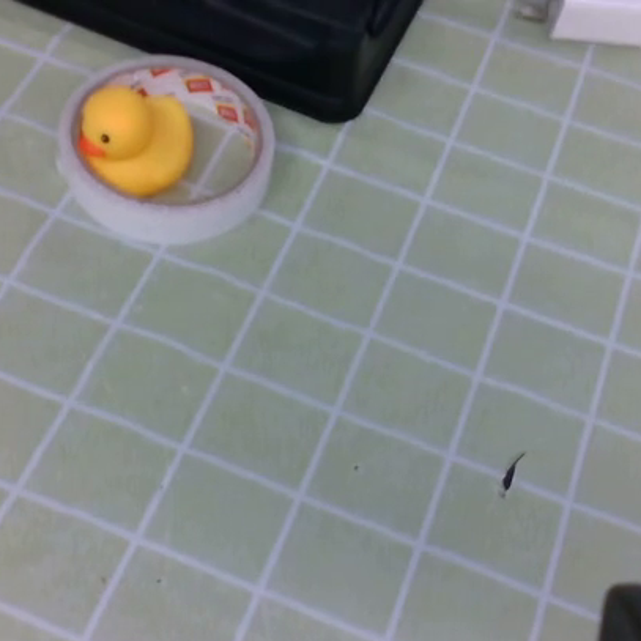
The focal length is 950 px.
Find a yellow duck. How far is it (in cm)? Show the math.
Position in the image: (137, 137)
Endpoints: (80, 130), (193, 155)
Apparent size = √((193 − 80)² + (155 − 130)²) = 116 px
Real size ≈ 5.0 cm
Depth = focal length × real size ÷ apparent size = 950 × 5.0 ÷ 116 = 40.9 cm
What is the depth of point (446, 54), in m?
0.494
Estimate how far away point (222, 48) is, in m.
0.450
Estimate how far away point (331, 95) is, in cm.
44.8
